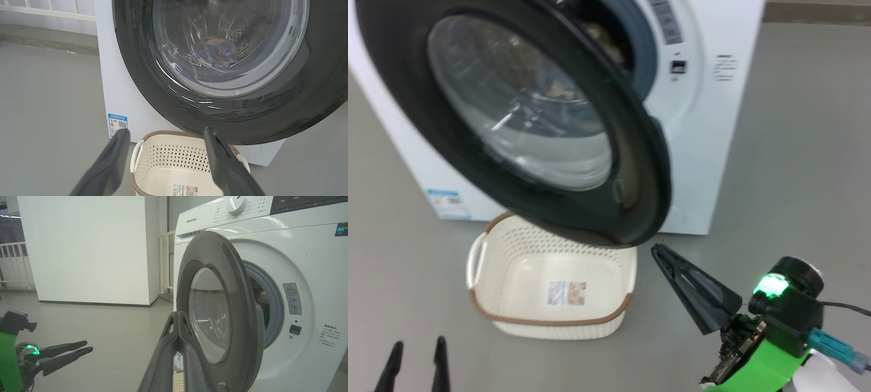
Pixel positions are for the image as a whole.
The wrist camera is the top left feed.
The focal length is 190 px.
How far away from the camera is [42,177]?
20.59 inches

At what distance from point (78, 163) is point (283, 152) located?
732mm

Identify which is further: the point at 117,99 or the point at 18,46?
the point at 18,46

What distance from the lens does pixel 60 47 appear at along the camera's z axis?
124.9cm

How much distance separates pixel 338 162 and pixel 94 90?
42.42 inches

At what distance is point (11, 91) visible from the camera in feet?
2.744

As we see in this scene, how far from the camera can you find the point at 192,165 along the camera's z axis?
59.3 cm

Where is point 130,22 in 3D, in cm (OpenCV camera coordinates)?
(-9.3, -15.9, 39.7)

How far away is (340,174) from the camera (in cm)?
64.8

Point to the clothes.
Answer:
(213,50)

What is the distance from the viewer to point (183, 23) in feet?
1.463

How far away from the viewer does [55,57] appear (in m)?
1.187

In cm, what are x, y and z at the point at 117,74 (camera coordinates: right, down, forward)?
(-15.2, -6.2, 50.3)

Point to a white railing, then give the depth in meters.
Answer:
[24, 4], 1.209 meters

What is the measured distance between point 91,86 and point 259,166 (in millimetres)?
827

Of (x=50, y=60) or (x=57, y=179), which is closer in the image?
(x=57, y=179)

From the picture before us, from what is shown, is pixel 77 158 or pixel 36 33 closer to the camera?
pixel 77 158

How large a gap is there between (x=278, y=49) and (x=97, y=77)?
882mm

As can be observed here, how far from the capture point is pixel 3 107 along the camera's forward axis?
74.0cm
